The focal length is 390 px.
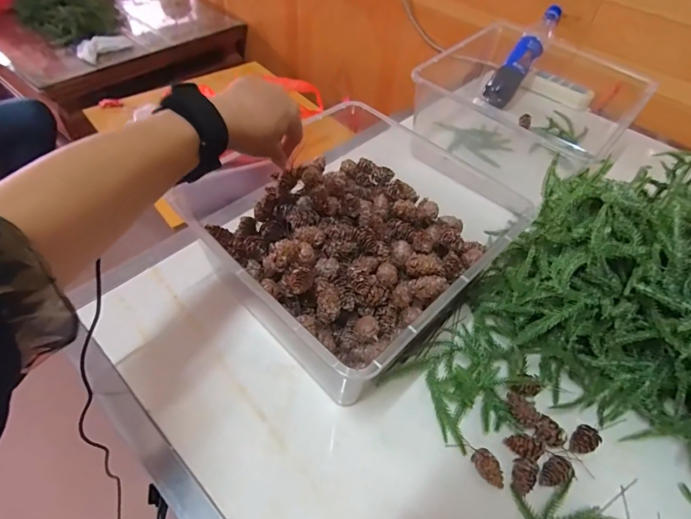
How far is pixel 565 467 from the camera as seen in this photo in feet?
1.269

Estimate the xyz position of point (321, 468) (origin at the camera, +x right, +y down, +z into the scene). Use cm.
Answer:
(-2.3, 20.4, 38.4)

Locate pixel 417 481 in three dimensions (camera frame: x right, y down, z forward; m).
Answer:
(0.069, 0.215, 0.382)

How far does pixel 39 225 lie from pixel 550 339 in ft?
1.587

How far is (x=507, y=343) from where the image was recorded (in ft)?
1.563

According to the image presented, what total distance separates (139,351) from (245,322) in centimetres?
12.3

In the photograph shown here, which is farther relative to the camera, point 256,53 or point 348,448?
point 256,53

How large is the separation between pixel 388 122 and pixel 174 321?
1.645ft

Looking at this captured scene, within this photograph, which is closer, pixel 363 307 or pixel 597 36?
pixel 363 307

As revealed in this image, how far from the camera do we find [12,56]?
4.648ft

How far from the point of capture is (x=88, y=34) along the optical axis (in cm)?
142.8

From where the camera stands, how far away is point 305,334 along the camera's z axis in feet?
1.054

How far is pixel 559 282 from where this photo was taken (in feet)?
1.374

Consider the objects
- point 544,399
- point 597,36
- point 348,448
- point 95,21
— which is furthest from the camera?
point 95,21

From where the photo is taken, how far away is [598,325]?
16.71 inches

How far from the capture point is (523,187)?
673mm

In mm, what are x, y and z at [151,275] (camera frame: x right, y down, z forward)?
(-257, 22, 520)

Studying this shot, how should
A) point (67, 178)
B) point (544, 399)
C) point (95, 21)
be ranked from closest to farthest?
point (67, 178) → point (544, 399) → point (95, 21)

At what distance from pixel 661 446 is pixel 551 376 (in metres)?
0.120

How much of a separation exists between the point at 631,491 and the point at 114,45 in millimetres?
1732

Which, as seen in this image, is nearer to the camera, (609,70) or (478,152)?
(478,152)

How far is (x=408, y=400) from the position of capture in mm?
434

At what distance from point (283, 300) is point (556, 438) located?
0.312 metres
